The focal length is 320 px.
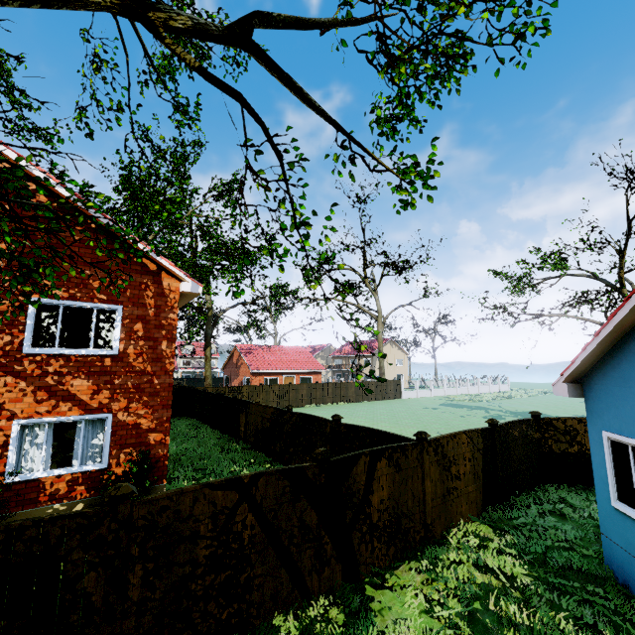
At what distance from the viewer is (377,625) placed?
5.16 meters

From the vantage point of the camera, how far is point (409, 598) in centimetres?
558

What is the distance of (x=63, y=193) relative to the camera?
8492 millimetres

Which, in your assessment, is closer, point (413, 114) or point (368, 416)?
point (413, 114)

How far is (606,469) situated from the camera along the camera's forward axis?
6.36m

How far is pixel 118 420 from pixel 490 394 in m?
51.4

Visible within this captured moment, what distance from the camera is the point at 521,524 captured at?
8281 mm

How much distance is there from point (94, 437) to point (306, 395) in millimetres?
25561

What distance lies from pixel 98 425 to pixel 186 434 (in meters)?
10.5

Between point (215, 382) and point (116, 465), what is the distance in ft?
143

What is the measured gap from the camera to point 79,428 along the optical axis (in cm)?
842

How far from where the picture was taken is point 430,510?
24.7ft

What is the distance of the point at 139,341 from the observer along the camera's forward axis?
30.6 feet

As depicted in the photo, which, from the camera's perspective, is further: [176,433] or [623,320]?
[176,433]

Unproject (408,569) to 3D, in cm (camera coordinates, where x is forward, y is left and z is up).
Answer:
(659, -189, -522)

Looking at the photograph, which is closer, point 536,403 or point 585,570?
point 585,570

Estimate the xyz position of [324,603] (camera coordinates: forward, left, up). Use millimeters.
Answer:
(5391, -126, -4860)

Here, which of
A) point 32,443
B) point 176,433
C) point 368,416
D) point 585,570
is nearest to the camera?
point 585,570

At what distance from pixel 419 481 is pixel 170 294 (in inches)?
346

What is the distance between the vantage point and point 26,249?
814 cm

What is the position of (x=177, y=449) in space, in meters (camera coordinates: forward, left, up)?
(15.07, 6.66, -6.29)

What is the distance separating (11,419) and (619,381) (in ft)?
43.2

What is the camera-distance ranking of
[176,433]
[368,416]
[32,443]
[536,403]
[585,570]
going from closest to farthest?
[585,570], [32,443], [176,433], [368,416], [536,403]
